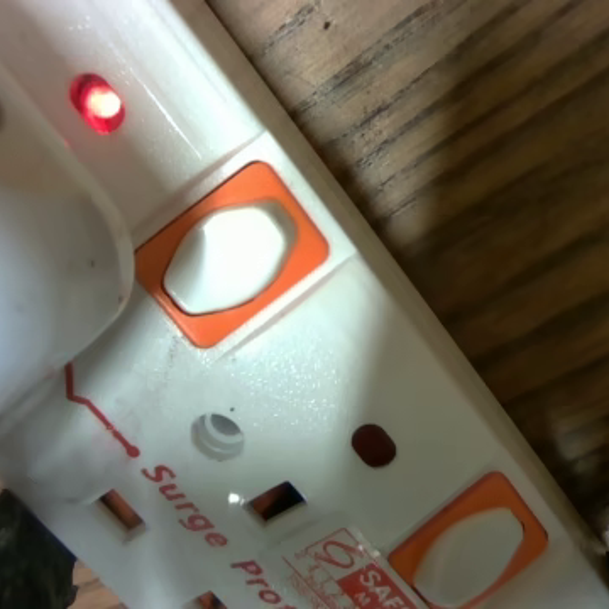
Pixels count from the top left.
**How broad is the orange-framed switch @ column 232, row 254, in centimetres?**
~1.5 centimetres

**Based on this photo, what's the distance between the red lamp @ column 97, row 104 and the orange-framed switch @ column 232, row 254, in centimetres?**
~2.3 centimetres

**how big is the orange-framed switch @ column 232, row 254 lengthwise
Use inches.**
~0.9 inches

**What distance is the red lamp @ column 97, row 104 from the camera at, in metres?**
~0.064 metres

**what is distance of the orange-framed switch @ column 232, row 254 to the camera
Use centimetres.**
~6.9 centimetres

